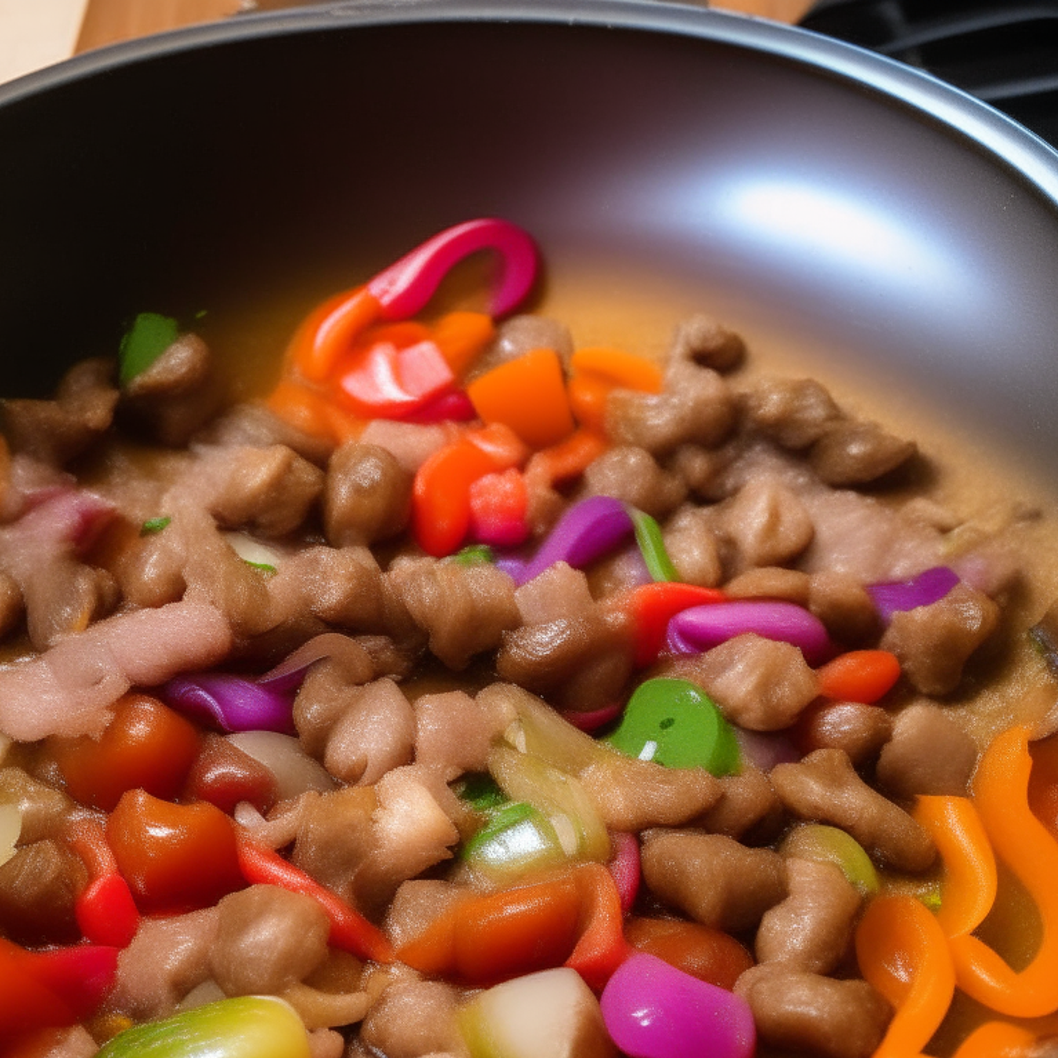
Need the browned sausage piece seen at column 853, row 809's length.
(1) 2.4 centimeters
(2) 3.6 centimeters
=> (2)
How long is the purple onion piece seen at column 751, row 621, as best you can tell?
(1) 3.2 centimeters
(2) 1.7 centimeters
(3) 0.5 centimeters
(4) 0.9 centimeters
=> (1)
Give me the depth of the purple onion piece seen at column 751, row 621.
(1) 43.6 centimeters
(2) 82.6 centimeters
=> (1)
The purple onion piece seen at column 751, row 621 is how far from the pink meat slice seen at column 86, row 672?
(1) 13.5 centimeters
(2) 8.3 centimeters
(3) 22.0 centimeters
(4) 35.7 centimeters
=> (1)
